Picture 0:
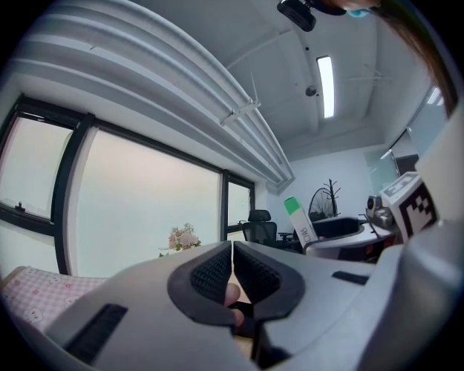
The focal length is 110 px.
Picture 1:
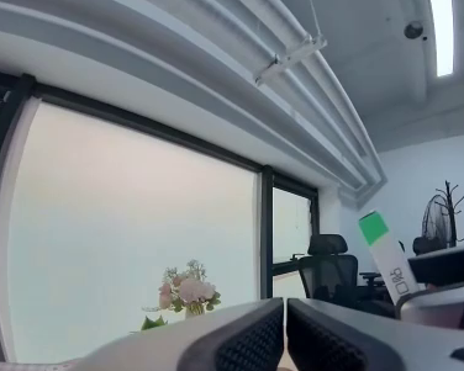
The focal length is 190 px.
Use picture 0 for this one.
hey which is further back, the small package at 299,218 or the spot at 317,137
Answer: the spot at 317,137
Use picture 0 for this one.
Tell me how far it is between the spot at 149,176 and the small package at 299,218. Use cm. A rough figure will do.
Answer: My estimate is 121 cm.
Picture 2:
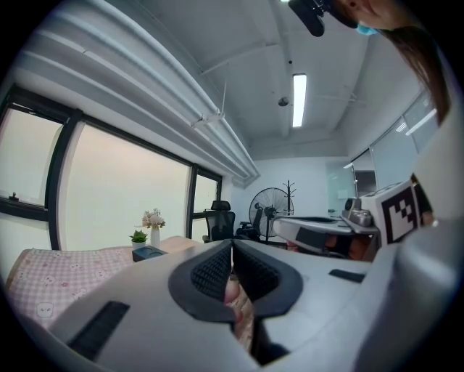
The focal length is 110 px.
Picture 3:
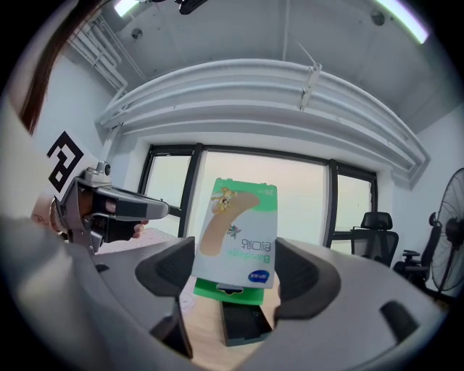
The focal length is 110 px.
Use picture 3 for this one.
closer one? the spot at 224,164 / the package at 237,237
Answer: The package at 237,237 is closest.
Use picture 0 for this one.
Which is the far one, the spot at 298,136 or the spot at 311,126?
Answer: The spot at 298,136, by depth.
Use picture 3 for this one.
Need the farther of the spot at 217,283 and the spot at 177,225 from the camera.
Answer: The more distant is the spot at 177,225.
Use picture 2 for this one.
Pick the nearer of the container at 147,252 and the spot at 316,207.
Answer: Should be the container at 147,252.
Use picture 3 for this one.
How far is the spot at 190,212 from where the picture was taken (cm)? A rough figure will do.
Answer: About 129 cm from the camera.
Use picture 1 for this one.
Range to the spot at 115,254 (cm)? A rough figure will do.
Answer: It's roughly 91 cm from the lens.
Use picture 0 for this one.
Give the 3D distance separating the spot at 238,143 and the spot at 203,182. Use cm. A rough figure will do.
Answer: ~71 cm
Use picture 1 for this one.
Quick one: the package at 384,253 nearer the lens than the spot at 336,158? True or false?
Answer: true
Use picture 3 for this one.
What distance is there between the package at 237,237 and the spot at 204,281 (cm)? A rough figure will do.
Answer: They're about 5 cm apart.
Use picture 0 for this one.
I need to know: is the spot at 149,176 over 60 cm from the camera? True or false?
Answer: true
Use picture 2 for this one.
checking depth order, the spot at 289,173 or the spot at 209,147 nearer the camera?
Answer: The spot at 209,147 sits closer.
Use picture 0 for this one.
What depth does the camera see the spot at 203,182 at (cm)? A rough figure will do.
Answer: The depth is 148 cm.
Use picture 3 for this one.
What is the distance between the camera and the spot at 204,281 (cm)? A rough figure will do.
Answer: It's about 7 cm away.
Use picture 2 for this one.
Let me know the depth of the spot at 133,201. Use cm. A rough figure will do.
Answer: 100 cm, roughly.
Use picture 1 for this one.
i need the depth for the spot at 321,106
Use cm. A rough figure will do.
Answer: It's 119 cm away.
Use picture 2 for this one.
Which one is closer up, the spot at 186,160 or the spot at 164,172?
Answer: The spot at 164,172 is nearer.
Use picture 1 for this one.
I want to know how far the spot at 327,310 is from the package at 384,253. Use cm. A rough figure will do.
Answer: Estimated: 7 cm.
